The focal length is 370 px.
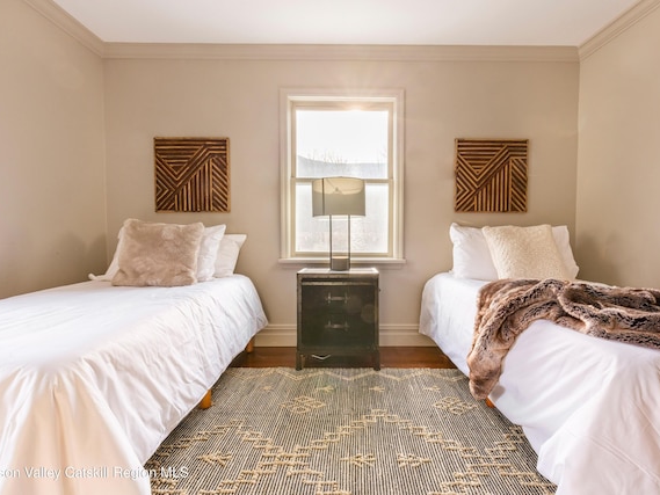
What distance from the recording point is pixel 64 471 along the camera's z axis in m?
0.98

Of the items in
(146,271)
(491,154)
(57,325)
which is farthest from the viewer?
(491,154)

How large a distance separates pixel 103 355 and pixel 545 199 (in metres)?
3.26

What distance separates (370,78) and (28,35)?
234 cm

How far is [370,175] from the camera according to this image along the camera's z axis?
126 inches

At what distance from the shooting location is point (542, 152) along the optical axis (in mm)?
3063

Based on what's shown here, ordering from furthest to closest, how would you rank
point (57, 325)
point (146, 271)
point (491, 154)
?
point (491, 154)
point (146, 271)
point (57, 325)

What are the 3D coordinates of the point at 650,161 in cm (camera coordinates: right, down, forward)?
(208, -56, 233)

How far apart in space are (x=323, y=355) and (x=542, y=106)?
272 cm

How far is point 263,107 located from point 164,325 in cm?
211

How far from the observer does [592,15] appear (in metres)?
2.55

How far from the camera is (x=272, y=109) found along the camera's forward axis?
3.10 m

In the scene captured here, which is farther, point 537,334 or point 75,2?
point 75,2

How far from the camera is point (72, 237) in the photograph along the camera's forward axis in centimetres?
283

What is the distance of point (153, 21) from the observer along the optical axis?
108 inches

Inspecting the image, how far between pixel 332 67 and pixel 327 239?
4.69ft

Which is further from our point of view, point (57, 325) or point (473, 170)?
point (473, 170)

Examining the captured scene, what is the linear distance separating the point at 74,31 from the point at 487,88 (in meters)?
3.22

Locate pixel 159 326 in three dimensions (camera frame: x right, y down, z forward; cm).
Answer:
(-73, 34, 161)

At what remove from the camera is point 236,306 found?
99.6 inches

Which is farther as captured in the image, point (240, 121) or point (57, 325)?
point (240, 121)

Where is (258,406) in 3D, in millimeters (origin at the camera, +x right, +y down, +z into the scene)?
(-398, 886, 2079)

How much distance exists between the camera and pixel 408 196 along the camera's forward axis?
10.2 ft
